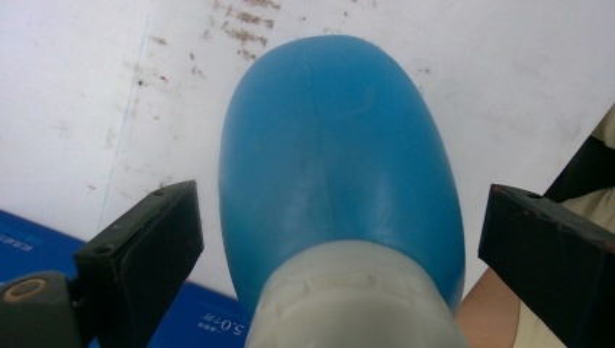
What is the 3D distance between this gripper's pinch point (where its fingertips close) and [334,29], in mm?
147

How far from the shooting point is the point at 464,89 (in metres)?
0.23

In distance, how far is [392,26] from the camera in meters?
0.21

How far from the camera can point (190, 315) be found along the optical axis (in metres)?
0.25

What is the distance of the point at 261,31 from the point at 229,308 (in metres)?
0.22

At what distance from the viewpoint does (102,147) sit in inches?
9.57

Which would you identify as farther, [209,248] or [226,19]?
[209,248]

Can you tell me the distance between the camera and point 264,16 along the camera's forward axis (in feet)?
0.70

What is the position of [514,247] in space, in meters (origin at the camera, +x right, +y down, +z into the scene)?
(0.055, 0.020, 0.084)

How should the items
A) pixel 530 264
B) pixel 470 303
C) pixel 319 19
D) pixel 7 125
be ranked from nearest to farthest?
pixel 530 264 < pixel 319 19 < pixel 7 125 < pixel 470 303

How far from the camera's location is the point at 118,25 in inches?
8.50

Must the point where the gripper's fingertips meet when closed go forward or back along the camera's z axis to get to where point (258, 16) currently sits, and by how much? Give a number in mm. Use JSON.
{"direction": "forward", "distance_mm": 99}

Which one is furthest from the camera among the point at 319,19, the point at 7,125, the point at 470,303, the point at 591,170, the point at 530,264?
the point at 591,170

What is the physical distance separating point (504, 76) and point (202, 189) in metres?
0.24

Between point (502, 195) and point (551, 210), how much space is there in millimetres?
13

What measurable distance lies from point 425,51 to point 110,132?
0.24m

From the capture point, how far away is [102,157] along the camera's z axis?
0.806ft

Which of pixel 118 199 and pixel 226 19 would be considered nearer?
pixel 226 19

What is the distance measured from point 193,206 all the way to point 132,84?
179 mm

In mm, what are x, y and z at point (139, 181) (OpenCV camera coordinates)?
(-135, 6, 252)

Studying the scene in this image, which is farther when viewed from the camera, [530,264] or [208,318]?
[208,318]

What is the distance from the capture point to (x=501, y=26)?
214 mm

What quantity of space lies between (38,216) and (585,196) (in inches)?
25.40

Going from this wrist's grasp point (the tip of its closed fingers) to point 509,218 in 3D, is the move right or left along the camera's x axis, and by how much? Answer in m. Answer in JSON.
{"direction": "right", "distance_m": 0.045}

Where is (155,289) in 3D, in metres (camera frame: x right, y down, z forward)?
(-0.036, 0.027, 0.074)

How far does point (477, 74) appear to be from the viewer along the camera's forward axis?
224 millimetres

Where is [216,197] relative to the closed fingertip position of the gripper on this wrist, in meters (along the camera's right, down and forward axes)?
(-0.084, 0.012, 0.142)
